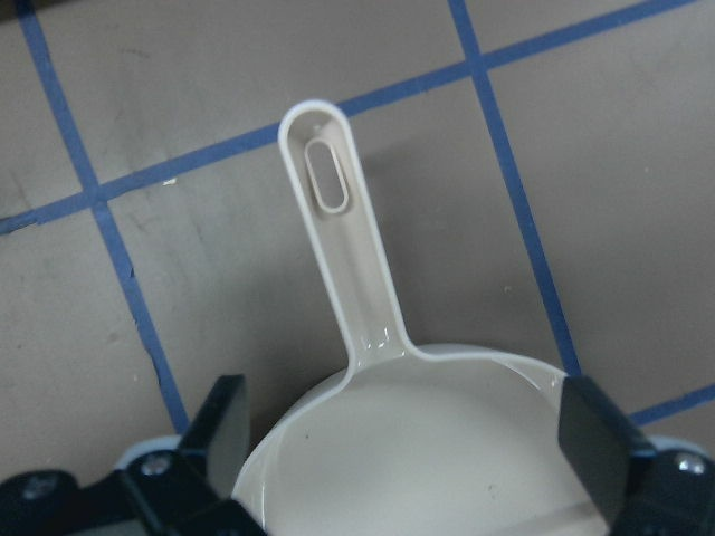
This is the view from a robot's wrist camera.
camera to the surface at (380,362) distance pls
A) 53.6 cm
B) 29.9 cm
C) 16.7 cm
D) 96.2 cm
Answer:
B)
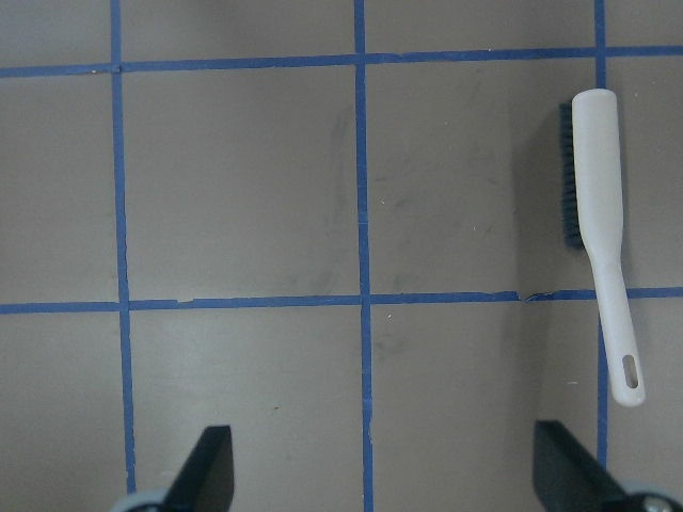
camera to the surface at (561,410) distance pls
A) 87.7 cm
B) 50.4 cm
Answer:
B)
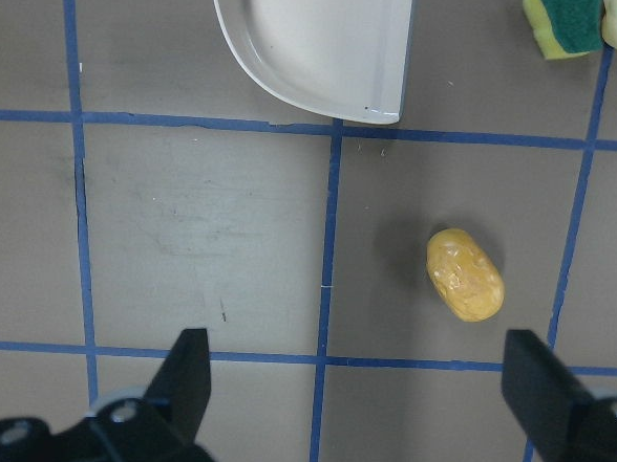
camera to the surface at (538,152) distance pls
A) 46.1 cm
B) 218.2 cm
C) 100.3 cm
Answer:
A)
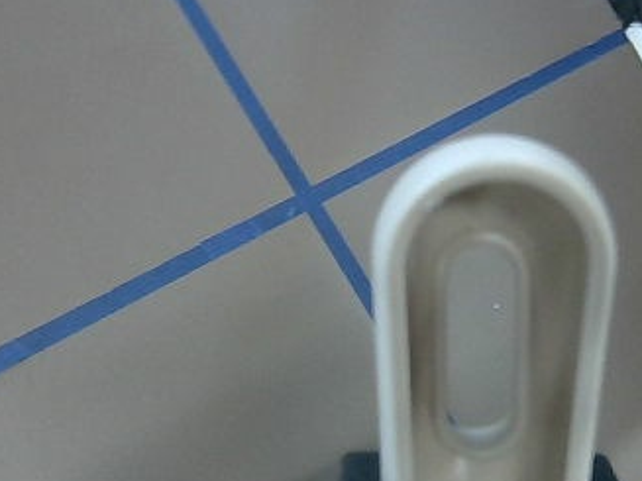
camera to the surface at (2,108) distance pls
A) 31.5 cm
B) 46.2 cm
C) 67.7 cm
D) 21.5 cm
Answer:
B)
